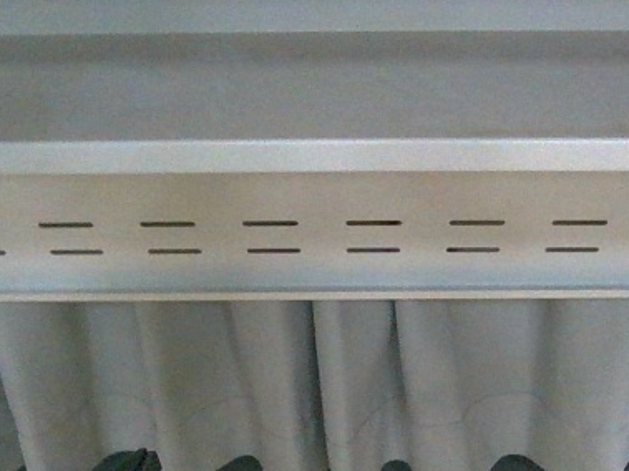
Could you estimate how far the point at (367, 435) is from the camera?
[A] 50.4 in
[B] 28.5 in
B
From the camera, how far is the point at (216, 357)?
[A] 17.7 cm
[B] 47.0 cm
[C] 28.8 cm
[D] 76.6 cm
D
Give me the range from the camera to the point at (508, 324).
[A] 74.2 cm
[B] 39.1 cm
A
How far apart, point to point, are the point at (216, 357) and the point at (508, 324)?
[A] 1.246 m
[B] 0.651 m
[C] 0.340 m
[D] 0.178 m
C
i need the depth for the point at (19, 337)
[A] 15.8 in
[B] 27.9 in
B
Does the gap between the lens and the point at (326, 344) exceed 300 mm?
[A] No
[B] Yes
B
